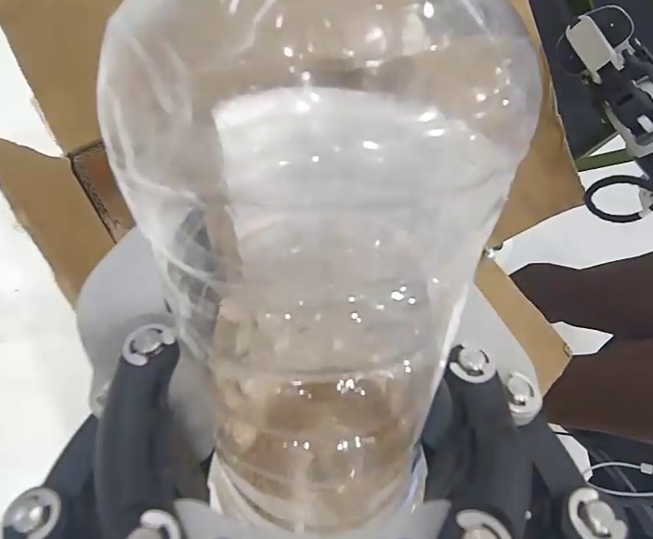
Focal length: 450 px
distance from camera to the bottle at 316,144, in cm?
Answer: 6.5 centimetres
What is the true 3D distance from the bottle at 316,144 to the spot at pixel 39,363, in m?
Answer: 0.442 metres
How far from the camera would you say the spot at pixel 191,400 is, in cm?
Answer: 9.2 centimetres
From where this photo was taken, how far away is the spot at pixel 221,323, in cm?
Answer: 8.0 centimetres
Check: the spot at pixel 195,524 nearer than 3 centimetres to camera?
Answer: No
